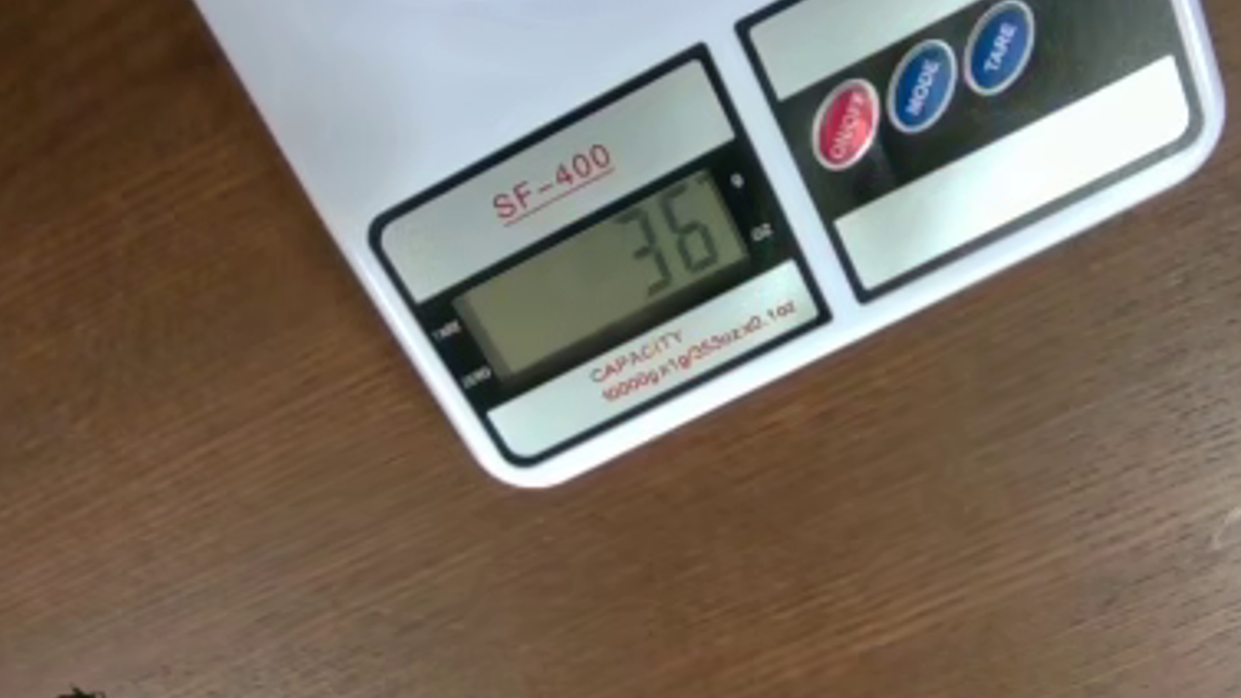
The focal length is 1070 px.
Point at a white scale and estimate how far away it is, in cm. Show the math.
Location: (696, 93)
Edge pixels: (281, 144), (1213, 144)
Size in the image = 1213 - 281 = 932 px
Actual size ≈ 16.6 cm
Distance = focal length * actual size / size in the image = 1070 * 16.6 / 932 = 19.1 cm
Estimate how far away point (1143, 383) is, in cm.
22.0
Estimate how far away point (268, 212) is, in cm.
21.2
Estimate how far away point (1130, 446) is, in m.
0.22
